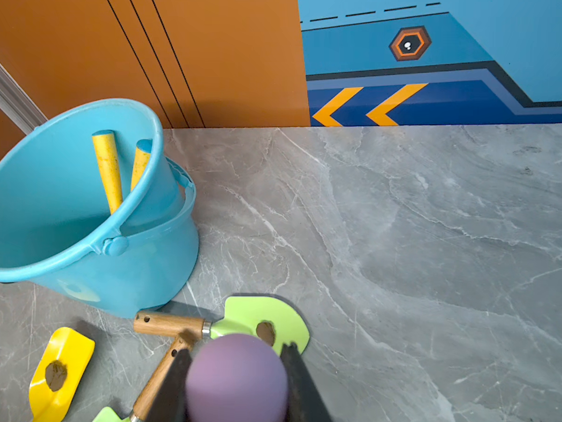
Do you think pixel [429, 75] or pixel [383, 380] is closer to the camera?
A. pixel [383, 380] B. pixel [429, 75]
A
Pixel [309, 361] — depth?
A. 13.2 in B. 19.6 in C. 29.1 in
A
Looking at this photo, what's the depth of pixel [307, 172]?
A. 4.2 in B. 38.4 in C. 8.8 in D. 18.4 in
D
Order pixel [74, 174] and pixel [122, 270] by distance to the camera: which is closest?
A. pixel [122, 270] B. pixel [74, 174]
A
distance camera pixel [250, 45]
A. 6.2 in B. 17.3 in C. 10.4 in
B
